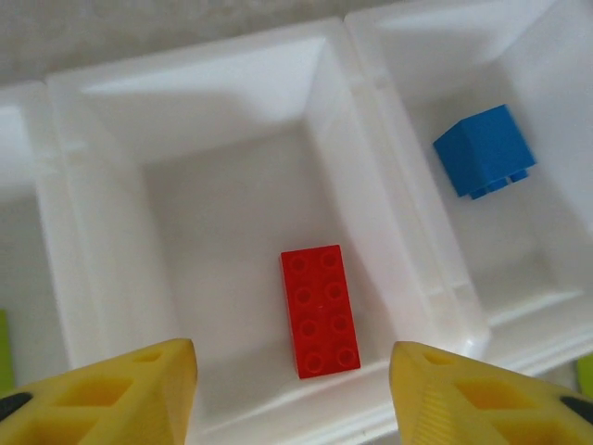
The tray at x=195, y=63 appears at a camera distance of 14 cm.
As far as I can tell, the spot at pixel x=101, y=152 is 15 cm from the camera.
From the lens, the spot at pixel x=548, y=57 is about 19 cm away.
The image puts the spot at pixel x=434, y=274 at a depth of 13 cm.
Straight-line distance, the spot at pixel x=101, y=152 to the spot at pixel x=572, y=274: 26 cm.
